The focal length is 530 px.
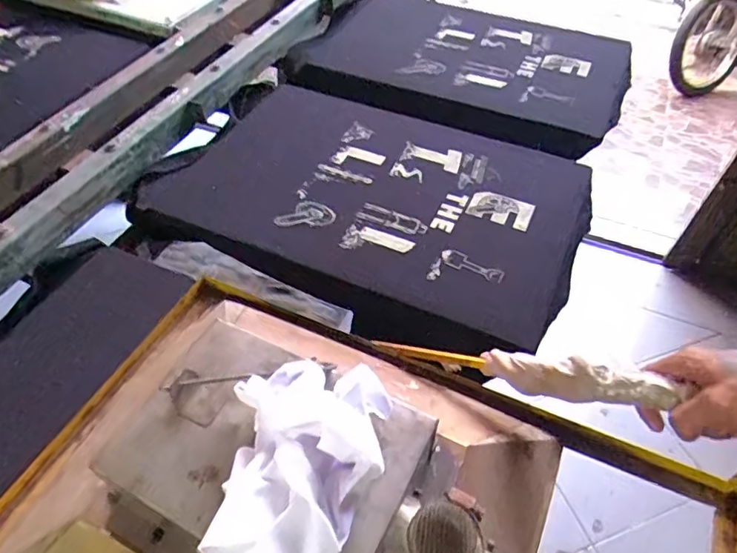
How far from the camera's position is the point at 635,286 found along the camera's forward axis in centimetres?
191.8

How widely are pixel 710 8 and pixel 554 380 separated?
8.494 ft

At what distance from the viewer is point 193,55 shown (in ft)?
3.377

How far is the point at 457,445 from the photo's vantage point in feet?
1.492

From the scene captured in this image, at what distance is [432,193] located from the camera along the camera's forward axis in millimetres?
811

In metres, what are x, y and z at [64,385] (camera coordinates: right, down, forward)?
(-0.407, 0.145, 0.710)

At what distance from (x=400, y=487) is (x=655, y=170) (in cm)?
212.6

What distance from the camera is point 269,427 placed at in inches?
14.27

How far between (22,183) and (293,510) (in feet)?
2.417

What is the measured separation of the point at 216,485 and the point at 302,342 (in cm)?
21.2

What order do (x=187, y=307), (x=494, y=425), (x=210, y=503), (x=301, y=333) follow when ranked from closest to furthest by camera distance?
(x=210, y=503)
(x=494, y=425)
(x=301, y=333)
(x=187, y=307)

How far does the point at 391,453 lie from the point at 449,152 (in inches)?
23.57

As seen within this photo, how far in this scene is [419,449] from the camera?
0.381 meters

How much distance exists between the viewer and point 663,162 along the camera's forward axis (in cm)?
210.9

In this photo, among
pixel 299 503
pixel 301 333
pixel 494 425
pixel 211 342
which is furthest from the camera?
pixel 301 333

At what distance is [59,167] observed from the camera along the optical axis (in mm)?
839

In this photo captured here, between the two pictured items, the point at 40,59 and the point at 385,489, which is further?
the point at 40,59

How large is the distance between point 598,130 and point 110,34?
3.161 feet

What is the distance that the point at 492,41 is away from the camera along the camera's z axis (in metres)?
1.090

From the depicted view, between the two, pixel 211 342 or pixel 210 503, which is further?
pixel 211 342

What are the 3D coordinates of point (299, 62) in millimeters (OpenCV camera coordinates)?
(-134, -417, 1037)

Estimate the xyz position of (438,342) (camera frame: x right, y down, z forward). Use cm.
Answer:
(9.7, 9.2, 73.8)

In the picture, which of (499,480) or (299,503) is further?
(499,480)
